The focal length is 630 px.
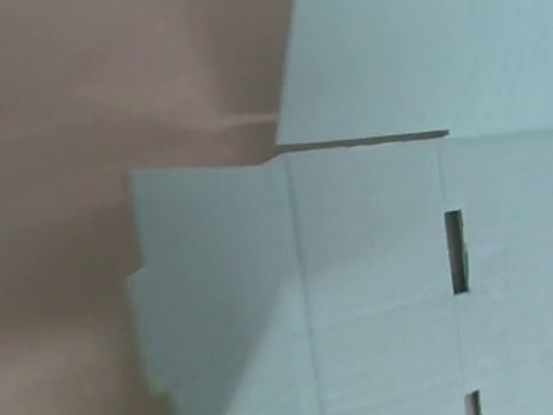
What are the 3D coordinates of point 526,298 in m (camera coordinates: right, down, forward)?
(0.066, 0.024, 0.163)

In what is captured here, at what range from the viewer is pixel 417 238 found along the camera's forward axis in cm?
15.2

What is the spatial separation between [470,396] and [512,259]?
0.037 meters

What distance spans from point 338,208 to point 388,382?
43mm

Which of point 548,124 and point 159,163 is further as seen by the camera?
point 548,124

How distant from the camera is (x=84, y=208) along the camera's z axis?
125 millimetres

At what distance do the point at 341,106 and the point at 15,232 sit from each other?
70 mm

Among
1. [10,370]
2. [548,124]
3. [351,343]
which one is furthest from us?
[548,124]

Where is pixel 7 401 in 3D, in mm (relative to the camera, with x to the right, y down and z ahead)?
(-50, 36, 116)

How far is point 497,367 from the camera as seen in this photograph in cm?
15.8

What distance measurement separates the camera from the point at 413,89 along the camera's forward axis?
14.2 cm

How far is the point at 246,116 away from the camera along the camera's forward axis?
140 millimetres

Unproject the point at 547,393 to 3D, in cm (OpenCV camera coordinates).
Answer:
(7.3, 5.0, 16.3)

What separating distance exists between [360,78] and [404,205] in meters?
0.034

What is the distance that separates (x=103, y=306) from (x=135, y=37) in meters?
0.054

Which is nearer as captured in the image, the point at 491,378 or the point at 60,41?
the point at 60,41

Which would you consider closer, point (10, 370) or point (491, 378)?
point (10, 370)

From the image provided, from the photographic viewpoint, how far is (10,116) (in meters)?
0.122

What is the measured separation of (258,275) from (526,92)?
0.082 metres

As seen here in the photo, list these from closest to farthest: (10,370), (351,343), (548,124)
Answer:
(10,370)
(351,343)
(548,124)

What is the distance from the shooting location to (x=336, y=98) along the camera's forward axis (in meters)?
0.135

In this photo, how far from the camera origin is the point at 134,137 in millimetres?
130

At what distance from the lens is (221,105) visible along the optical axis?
138 mm
